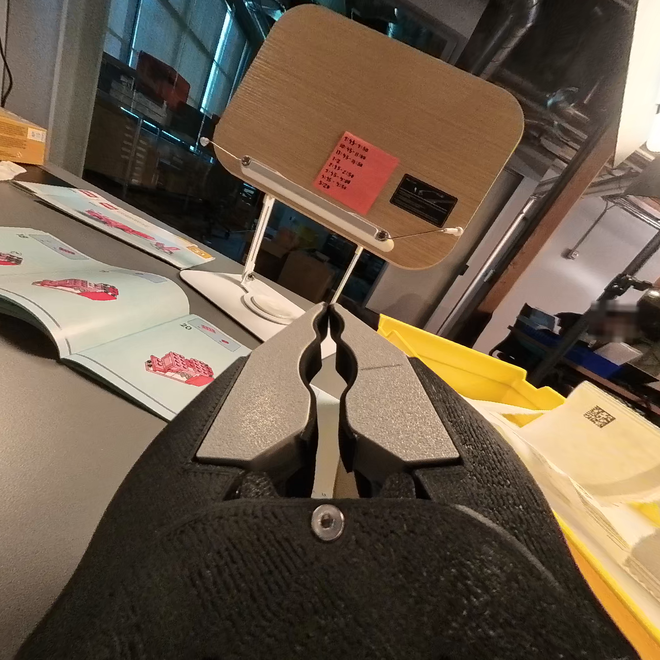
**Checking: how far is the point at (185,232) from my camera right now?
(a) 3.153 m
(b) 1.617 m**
(a)

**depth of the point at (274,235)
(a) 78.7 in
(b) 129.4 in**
(b)

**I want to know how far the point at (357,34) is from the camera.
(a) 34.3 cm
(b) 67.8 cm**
(a)

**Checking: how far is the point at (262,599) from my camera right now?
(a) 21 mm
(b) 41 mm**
(b)

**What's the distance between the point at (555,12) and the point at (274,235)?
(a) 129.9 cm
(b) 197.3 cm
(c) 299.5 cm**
(c)

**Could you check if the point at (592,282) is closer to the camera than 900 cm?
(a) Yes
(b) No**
(a)

